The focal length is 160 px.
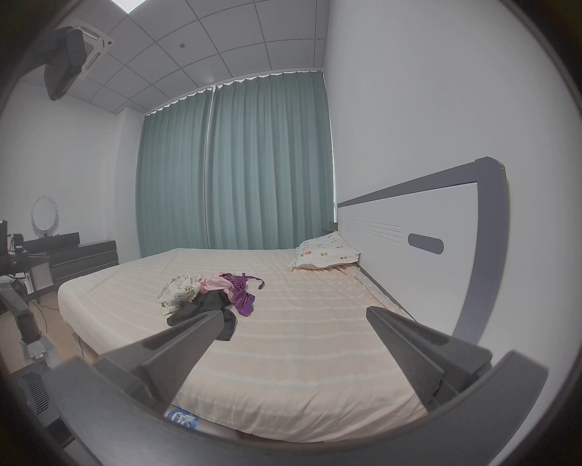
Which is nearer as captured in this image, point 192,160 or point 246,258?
point 246,258

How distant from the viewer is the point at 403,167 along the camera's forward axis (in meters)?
0.453

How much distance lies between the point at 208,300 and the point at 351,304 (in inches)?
21.63

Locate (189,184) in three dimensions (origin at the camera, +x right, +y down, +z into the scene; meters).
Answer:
(-1.477, -0.709, 2.004)

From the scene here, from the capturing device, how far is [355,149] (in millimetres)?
971

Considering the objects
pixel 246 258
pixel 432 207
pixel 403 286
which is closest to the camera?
pixel 432 207

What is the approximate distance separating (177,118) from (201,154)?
980mm

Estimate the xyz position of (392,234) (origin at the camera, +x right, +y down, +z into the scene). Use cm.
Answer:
(39.9, 0.5, 54.8)

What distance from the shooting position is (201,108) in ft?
6.017

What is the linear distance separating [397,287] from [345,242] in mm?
702

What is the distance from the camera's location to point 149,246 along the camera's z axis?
2.207 metres

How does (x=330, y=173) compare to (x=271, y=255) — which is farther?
(x=330, y=173)

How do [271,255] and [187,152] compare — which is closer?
[271,255]

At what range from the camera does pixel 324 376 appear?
0.270 m

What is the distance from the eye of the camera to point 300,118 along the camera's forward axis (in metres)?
1.781

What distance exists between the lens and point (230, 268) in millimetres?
1045

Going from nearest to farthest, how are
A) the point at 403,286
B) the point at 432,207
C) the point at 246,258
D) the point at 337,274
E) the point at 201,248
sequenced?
the point at 432,207 → the point at 403,286 → the point at 337,274 → the point at 246,258 → the point at 201,248

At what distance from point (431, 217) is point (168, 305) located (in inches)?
36.28

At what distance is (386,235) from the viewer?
0.603m

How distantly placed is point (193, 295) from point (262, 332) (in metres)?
0.314

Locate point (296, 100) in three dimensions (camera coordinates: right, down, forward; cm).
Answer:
(7.9, -180.0, 174.7)

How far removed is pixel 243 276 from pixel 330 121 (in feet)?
6.658

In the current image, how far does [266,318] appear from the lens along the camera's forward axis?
51.4 cm
